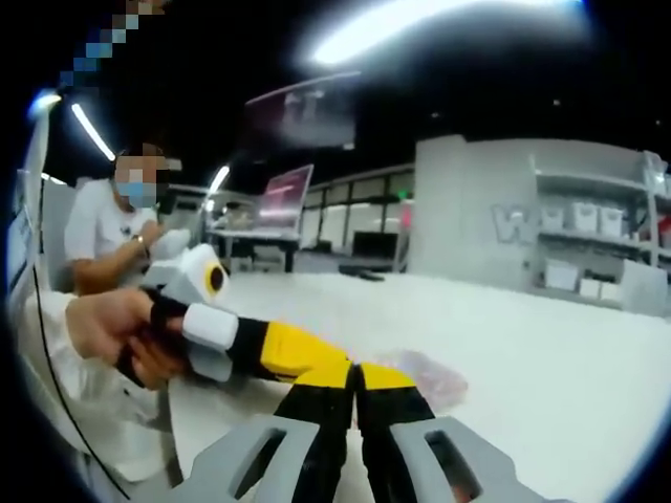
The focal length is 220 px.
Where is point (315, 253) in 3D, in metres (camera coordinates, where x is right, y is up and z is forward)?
(-0.432, 0.112, 2.750)

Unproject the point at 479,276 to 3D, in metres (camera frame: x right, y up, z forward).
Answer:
(1.617, -0.175, 2.431)

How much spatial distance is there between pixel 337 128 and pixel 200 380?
0.757 m

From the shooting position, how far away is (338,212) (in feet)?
16.430

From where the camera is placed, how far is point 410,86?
2.004m

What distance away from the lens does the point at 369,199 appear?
4.500m

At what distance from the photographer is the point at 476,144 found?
243.4 cm

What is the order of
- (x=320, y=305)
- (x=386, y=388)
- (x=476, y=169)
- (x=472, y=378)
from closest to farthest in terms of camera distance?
(x=386, y=388), (x=472, y=378), (x=320, y=305), (x=476, y=169)

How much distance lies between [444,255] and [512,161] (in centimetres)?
164.4

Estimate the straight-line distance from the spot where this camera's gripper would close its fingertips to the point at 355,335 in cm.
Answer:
16.9

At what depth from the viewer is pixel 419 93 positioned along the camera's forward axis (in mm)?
2093

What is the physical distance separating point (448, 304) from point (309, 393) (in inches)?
21.07

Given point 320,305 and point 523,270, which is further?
point 523,270

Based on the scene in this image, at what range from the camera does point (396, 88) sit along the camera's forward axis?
210.1cm

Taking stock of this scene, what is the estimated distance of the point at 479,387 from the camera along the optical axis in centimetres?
16.7

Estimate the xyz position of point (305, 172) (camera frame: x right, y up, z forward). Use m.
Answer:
(-0.152, 0.310, 0.713)

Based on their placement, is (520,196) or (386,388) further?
(520,196)

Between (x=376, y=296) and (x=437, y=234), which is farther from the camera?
(x=437, y=234)

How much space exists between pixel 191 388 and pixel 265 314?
204 millimetres

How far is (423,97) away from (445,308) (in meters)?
2.856

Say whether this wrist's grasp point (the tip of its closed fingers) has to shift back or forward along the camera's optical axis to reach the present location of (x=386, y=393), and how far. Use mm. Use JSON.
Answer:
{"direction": "back", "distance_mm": 50}

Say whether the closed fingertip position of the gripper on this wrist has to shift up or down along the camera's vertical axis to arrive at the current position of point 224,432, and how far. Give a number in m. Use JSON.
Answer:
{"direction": "down", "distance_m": 0.051}

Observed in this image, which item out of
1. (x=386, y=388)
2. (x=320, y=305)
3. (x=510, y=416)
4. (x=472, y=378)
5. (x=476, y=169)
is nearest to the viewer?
(x=386, y=388)

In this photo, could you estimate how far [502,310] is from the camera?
0.485 m

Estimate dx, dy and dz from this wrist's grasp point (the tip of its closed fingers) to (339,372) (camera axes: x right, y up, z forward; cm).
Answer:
(-1.6, 0.6, -3.7)

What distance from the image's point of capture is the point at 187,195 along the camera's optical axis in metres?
4.632

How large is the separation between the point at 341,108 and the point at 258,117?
39.7cm
